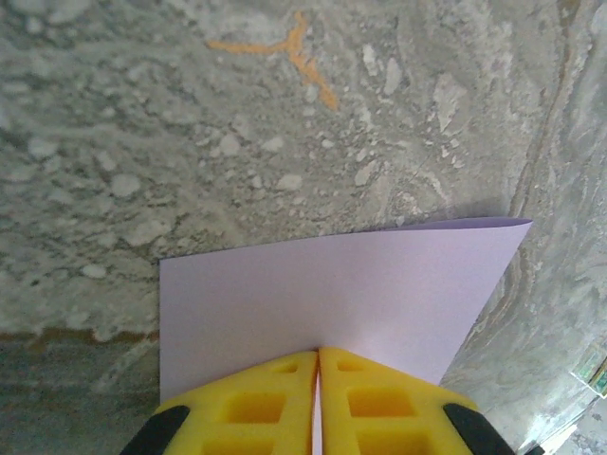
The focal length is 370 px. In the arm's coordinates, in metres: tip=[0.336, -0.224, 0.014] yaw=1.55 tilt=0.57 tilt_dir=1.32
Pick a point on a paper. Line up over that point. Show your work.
Paper: pixel (396, 298)
Spot straight below the gripper: (312, 366)
Gap right in the image ≈ 0.024 m
Gap up in the image ≈ 0.013 m
Image right, in the arm's axes = (cos(yaw), sin(yaw)) = (cos(1.55), sin(1.55)) = (0.021, 1.000)
Image up, in the arm's axes = (-sin(yaw), cos(yaw)) = (-1.000, 0.021)
Move = gap right * image right + gap up * image up = 0.024 * (0.021, 1.000) + 0.013 * (-1.000, 0.021) = (-0.012, 0.024) m
Goal = tip + move = (0.336, -0.224) + (-0.012, 0.024) = (0.324, -0.200) m
Distance to move = sqrt((-0.012)^2 + 0.024^2) = 0.027 m
Lined up before moving (within 0.02 m)? 0.027 >= 0.02, so no
